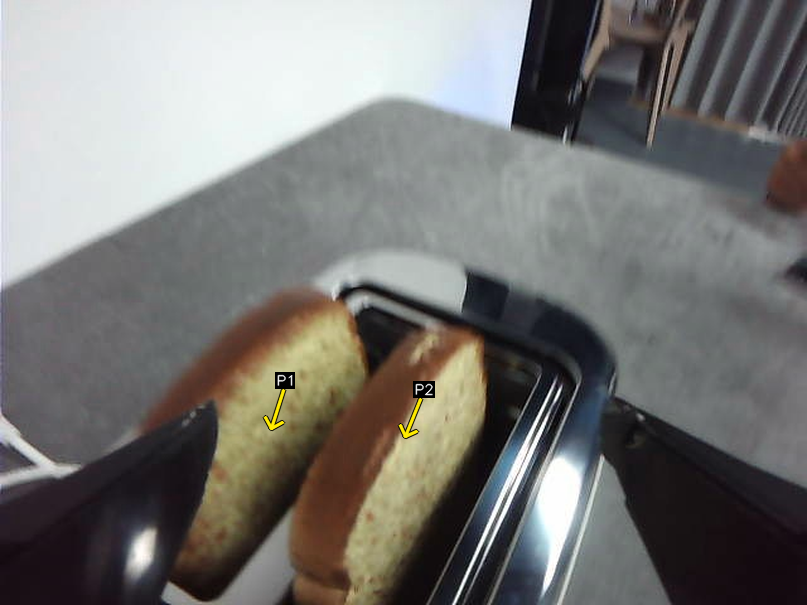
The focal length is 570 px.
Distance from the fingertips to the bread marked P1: 9.2cm.
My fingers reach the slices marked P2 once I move 0.2cm left, 2.8cm down and 3.5cm forward.
